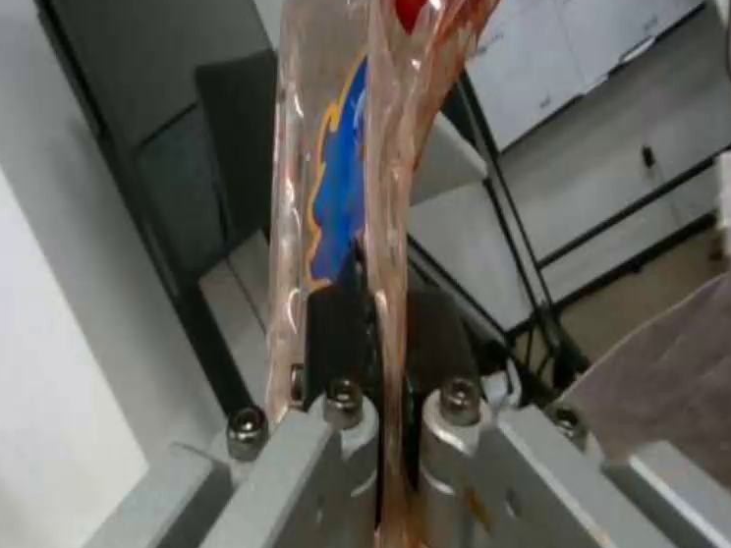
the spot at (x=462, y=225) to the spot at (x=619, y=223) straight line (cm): 86.7
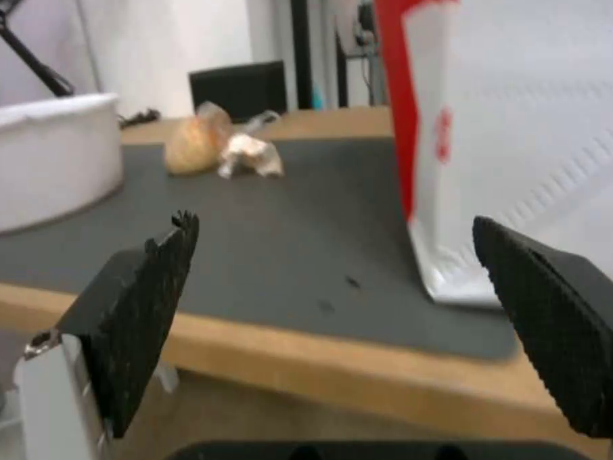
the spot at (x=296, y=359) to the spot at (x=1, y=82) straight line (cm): 118.5
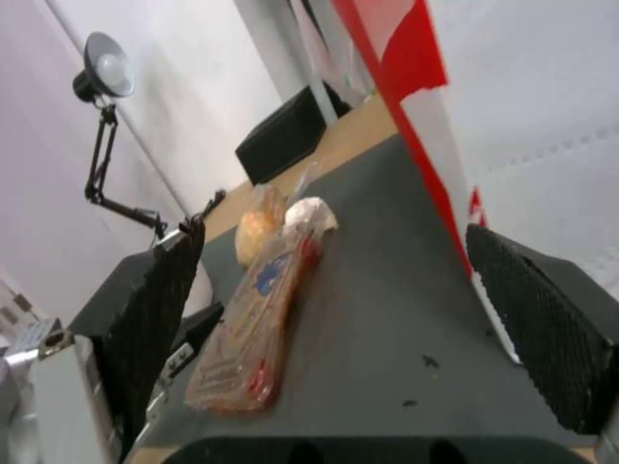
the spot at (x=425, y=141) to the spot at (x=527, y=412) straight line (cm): 13.0
